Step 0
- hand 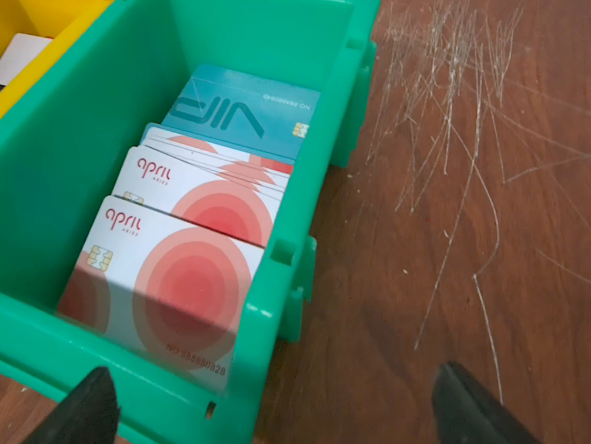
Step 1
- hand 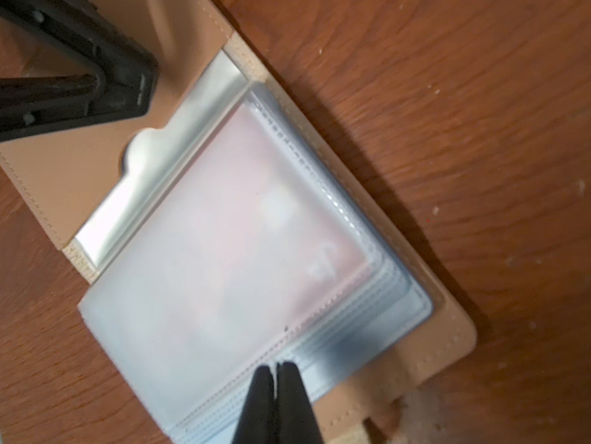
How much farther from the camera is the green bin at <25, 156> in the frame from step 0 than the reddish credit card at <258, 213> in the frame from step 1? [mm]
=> 35 mm.
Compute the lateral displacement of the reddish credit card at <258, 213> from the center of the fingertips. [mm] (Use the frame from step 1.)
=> Left 8 mm.
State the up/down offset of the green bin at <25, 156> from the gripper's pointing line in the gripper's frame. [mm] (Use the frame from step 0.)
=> Up 25 mm.
